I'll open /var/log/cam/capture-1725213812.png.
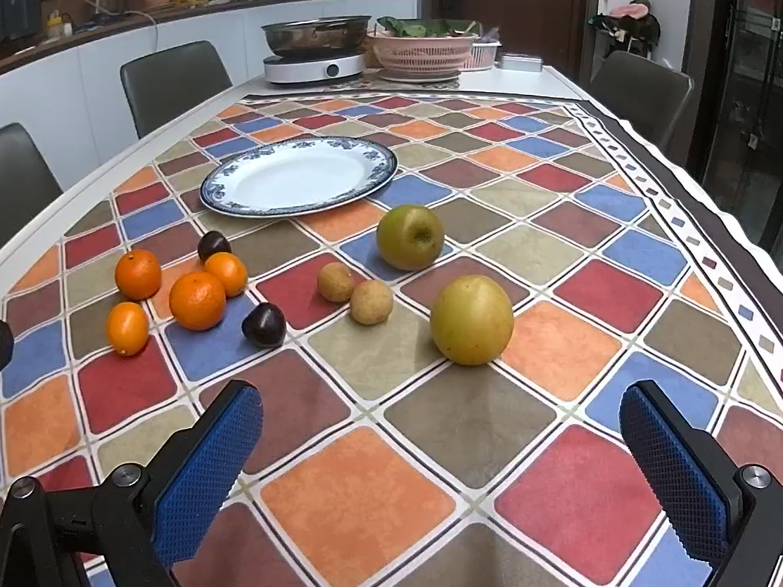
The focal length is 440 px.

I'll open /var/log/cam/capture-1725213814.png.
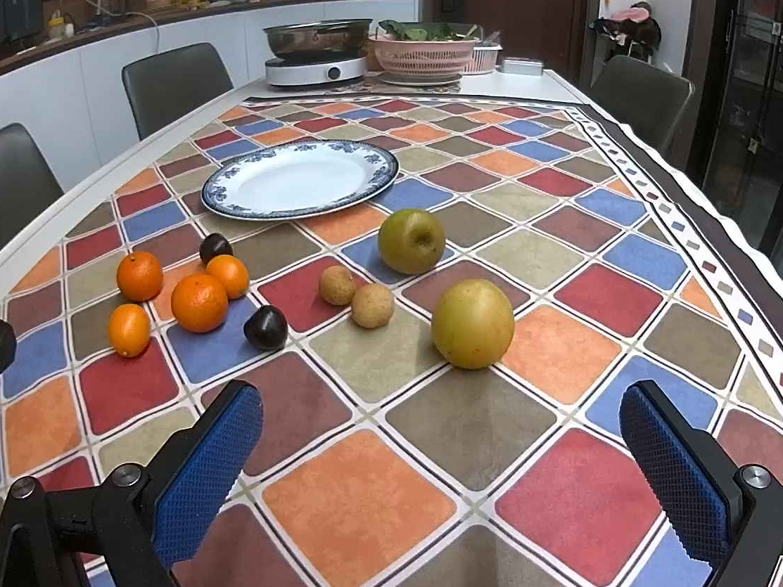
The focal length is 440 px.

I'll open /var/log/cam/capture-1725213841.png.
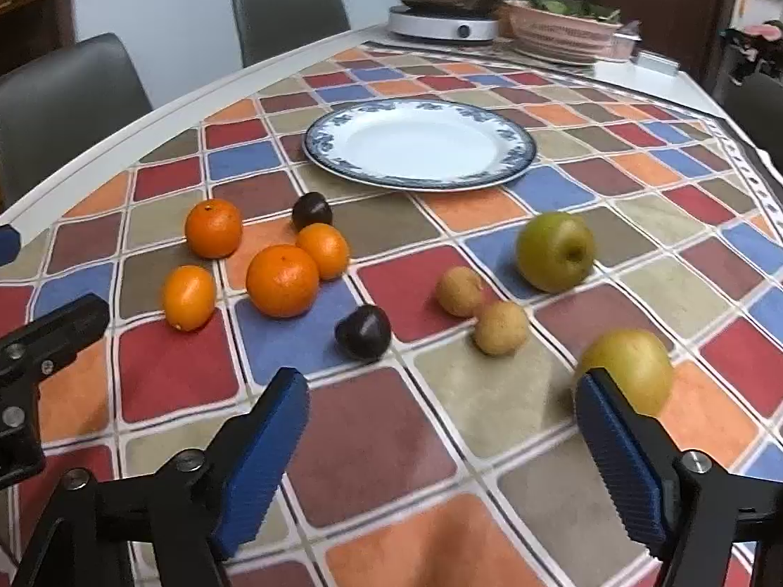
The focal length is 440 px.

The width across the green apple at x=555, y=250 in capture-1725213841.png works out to 47 millimetres.
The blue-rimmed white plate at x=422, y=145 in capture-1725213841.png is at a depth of 404 millimetres.
